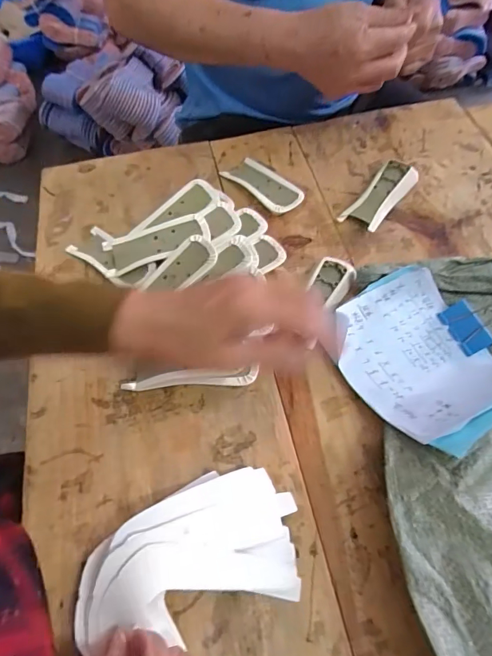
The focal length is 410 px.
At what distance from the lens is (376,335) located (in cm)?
39.8

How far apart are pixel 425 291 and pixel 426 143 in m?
0.27

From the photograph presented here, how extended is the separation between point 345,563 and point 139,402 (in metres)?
0.22

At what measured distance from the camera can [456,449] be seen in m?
0.29

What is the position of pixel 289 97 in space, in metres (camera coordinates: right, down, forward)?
(0.079, -0.420, 0.740)

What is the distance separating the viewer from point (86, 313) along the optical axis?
0.27 m

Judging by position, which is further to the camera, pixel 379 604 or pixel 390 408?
pixel 390 408

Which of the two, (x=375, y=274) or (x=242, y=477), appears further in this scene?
(x=375, y=274)

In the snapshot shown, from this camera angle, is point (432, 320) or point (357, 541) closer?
point (357, 541)

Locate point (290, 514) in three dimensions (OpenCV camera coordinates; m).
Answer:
(0.037, 0.153, 0.332)

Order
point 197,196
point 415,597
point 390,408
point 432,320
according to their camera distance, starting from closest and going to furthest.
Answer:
point 415,597 → point 390,408 → point 432,320 → point 197,196

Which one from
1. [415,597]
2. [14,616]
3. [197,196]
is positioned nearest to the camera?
[14,616]

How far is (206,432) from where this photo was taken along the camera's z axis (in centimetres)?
36.7

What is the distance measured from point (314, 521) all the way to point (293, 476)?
0.125 feet

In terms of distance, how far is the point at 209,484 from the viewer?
33.0cm

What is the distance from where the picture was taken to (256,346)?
0.27m

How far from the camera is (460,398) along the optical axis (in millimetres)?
348

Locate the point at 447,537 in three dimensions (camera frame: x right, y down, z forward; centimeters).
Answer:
(13.9, 14.5, 28.1)

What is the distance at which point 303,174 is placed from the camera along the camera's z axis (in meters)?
0.54

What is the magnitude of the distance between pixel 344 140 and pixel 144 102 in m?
1.19

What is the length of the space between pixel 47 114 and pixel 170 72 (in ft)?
1.73

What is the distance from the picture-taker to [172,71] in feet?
4.87

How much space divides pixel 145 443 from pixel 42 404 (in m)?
0.11
